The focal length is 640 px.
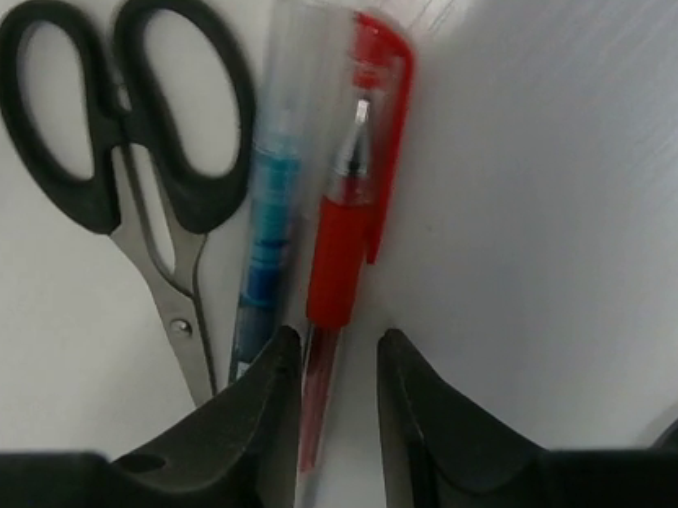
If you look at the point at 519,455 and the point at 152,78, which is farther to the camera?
the point at 152,78

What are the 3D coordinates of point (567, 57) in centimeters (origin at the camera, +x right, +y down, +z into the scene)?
(4.1, -3.5, 11.3)

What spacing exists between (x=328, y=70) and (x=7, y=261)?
100 millimetres

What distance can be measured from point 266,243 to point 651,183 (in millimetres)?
78

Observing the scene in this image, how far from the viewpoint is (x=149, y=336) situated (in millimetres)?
165

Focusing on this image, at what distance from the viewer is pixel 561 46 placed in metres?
0.113

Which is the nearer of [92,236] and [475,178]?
[475,178]

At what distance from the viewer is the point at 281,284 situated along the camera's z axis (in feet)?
0.477

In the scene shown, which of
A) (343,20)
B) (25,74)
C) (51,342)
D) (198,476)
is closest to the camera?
(198,476)

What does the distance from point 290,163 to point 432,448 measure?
70 millimetres

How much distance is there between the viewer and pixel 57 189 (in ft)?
0.484

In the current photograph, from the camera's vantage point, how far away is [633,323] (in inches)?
5.21

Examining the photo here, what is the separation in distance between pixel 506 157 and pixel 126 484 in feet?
0.321

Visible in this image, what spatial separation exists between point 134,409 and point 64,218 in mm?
57

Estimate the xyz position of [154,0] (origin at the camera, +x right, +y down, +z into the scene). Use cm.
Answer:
(-3.6, -4.9, 12.3)

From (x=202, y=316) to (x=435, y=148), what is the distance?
0.071m

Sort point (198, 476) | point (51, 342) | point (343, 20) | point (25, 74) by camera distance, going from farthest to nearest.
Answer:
point (51, 342)
point (25, 74)
point (343, 20)
point (198, 476)

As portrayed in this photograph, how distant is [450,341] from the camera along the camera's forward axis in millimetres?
145

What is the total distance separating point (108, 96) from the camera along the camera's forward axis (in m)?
0.136

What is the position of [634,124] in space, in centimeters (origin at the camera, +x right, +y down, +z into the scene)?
(5.4, -2.4, 11.5)

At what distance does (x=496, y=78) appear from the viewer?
0.118 m

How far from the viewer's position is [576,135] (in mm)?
119

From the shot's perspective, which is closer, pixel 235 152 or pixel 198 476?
pixel 198 476
